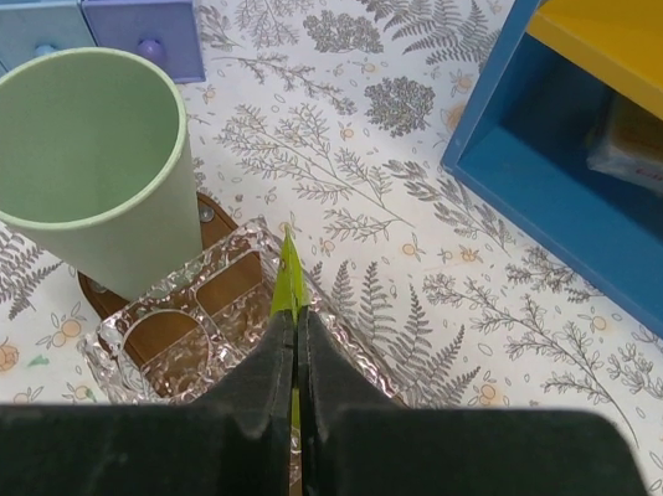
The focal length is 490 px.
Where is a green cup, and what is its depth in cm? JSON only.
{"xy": [73, 154], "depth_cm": 24.4}
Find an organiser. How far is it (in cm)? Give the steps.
Pixel: (137, 5)
Edges: (87, 19), (194, 19)
Span in pixels = 194 - 87 = 107 px
Actual span: about 7.3 cm
Distance from the camera = focal length * actual span / span in pixels = 490 * 7.3 / 107 = 33.4 cm
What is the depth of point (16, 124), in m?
0.21
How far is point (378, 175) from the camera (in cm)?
36.7
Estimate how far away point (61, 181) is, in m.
0.25
